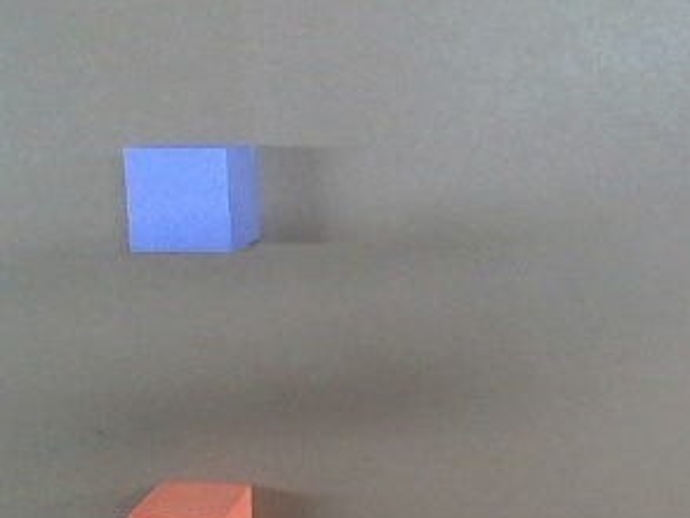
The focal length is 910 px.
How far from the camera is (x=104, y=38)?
599 mm

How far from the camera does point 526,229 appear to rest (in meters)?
0.571

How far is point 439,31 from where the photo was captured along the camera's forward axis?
560mm

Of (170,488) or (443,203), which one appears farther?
(170,488)

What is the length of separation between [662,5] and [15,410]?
50.0 centimetres

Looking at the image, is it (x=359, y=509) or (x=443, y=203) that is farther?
(x=359, y=509)

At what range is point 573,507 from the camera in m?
0.596

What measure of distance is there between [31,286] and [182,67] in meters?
0.177

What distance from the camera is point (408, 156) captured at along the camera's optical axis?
1.891 feet

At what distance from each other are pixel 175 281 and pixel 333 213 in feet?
0.375

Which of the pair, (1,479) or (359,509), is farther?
(1,479)

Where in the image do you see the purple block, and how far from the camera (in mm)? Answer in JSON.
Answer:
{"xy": [189, 196], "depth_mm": 542}

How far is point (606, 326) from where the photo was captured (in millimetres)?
571

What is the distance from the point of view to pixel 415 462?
2.004 ft

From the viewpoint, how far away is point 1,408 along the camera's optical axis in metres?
0.656

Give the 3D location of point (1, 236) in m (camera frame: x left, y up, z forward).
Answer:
(0.219, 0.014, 0.634)

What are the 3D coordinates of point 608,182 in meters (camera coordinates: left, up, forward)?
(-0.165, 0.048, 0.556)

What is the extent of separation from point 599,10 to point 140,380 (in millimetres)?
382
